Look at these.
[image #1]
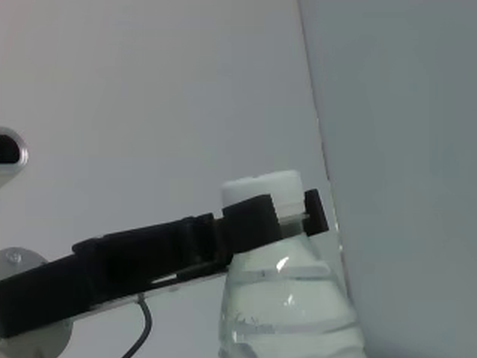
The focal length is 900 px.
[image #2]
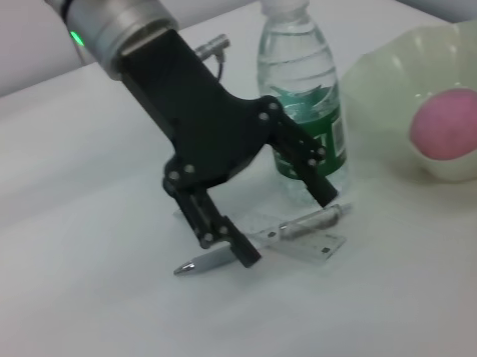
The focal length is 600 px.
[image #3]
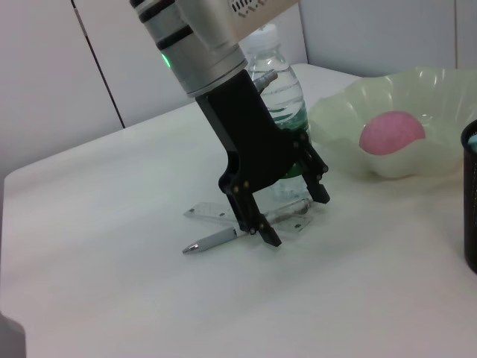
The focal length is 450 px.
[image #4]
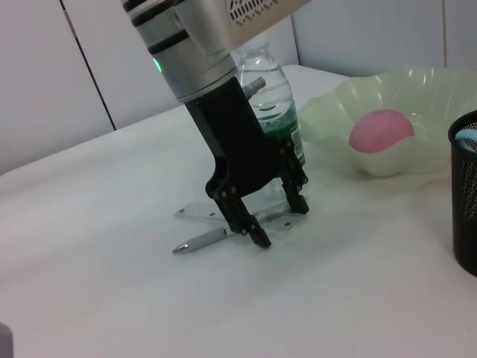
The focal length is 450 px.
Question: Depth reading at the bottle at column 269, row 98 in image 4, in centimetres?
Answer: 44.4 cm

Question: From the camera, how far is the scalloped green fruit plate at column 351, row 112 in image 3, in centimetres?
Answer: 58.3 cm

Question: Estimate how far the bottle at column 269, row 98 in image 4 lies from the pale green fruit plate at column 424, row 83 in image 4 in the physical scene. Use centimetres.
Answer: 23.0 cm

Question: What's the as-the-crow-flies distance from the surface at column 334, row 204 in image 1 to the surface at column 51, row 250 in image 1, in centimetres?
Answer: 30.3 cm

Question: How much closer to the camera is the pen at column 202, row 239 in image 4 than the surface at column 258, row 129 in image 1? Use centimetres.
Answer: 49.2 cm

